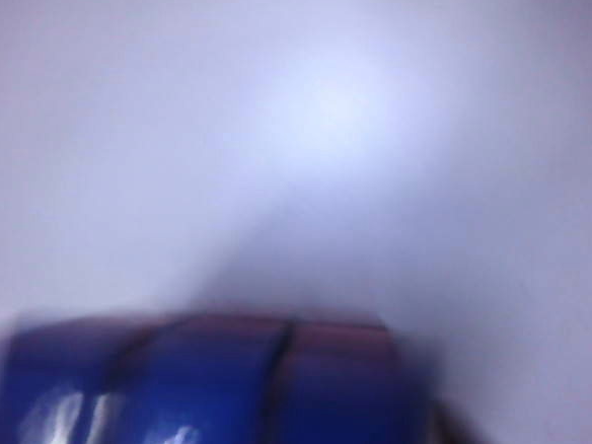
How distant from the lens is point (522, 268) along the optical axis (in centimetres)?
10.3

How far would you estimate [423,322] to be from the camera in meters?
0.105

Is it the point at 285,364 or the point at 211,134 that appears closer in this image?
the point at 285,364

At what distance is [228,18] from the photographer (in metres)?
0.112

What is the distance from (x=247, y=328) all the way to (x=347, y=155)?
4.5 cm

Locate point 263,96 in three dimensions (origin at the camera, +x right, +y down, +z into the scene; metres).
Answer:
(-0.008, -0.030, 0.111)

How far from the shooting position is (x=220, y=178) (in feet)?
0.366

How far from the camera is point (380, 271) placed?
0.107 meters

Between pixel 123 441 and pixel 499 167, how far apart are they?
9.2cm

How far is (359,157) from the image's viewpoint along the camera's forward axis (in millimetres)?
108

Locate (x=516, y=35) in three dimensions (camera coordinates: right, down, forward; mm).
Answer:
(50, -42, 104)

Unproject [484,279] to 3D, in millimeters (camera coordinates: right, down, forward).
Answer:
(43, 13, 104)

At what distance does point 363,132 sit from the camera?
0.108m

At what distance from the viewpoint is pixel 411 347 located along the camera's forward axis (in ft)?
0.347

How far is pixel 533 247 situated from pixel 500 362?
2.7cm

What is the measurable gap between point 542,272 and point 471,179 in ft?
0.086

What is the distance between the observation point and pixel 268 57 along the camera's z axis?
0.364 ft

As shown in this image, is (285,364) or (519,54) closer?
(285,364)

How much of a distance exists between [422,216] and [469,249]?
0.013m

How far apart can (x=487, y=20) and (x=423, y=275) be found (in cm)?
6.0
